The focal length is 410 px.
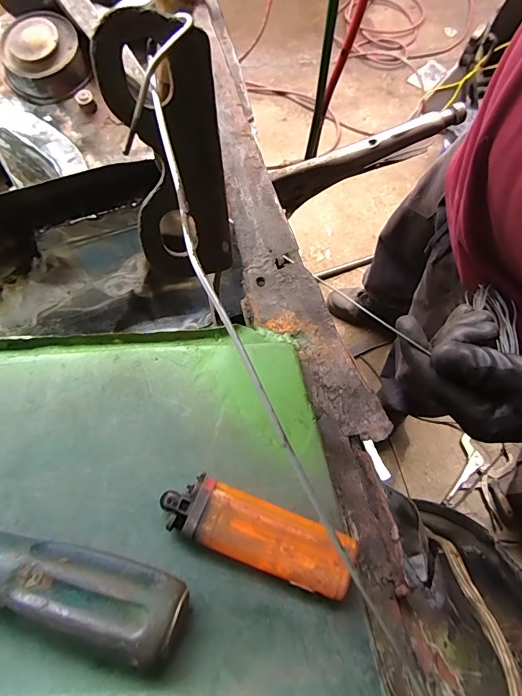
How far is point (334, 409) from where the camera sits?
22.4 centimetres

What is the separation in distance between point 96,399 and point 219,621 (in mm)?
104

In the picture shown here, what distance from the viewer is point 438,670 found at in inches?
7.05

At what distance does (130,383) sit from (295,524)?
0.316 feet

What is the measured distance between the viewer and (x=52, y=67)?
1.104ft

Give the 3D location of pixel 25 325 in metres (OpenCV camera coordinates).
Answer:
(-0.186, -0.019, 0.342)

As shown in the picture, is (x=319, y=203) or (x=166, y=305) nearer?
(x=166, y=305)

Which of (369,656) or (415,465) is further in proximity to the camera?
(415,465)

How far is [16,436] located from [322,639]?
0.150 meters

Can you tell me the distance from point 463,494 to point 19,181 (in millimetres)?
1238

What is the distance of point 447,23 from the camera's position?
1906 millimetres

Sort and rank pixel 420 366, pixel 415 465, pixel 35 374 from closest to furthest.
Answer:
pixel 35 374
pixel 420 366
pixel 415 465

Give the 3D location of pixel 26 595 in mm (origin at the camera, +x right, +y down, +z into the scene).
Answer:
(-75, 80, 145)

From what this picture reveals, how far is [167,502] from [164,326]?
207mm

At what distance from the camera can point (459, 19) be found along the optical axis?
75.74 inches

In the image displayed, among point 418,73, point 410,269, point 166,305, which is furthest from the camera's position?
point 418,73

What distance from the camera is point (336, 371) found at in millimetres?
232

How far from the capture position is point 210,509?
0.166m

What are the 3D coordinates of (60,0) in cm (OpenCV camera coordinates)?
(-16.0, -28.1, 32.8)

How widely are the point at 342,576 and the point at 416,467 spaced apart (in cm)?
115.4

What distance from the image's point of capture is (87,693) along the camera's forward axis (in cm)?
15.1

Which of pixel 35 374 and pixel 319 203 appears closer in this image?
pixel 35 374

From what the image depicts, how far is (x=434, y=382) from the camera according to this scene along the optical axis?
0.944 ft
